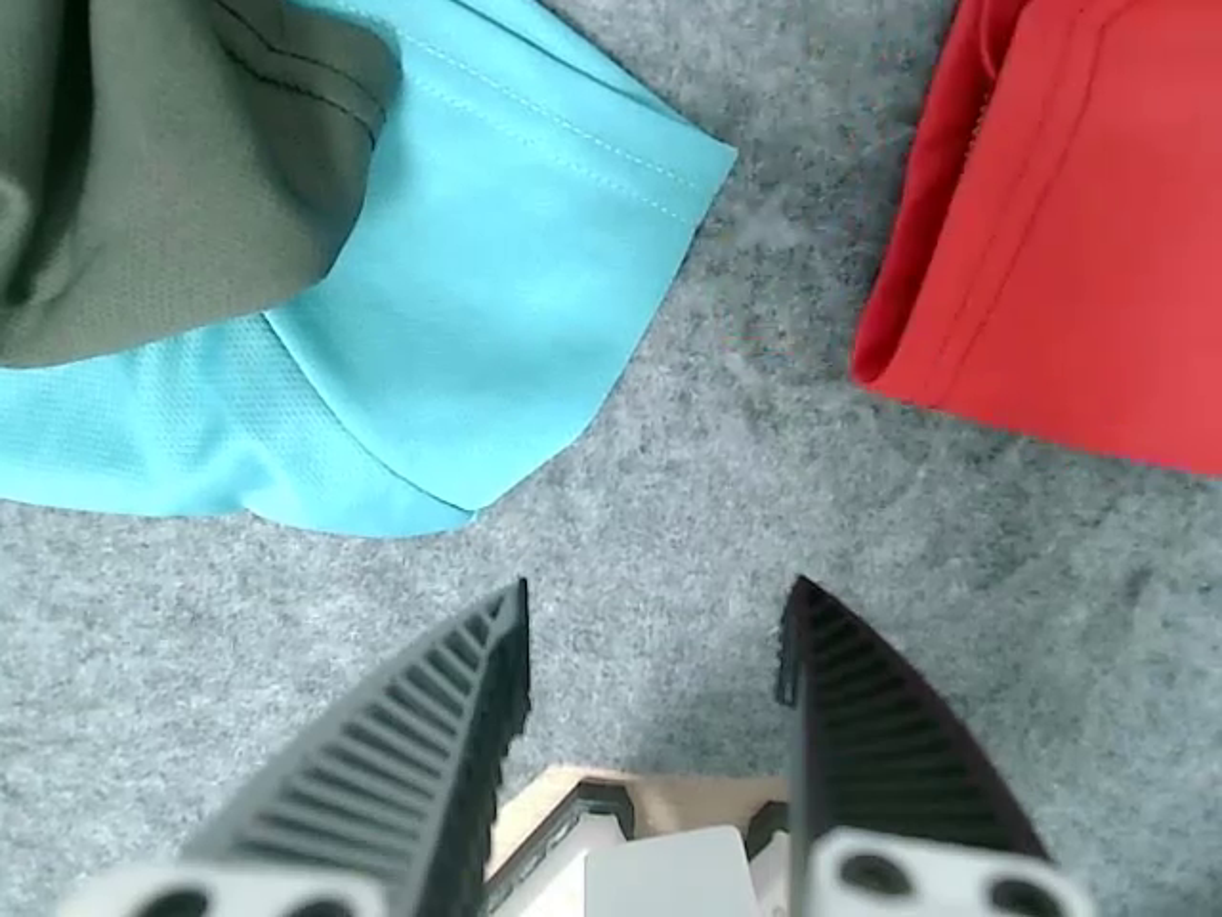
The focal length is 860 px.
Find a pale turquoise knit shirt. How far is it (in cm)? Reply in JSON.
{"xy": [459, 325], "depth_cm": 18.4}
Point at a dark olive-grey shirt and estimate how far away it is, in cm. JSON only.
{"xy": [174, 172], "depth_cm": 14.3}
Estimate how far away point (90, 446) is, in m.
0.185
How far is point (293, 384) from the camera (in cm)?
17.6
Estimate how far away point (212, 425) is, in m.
0.176
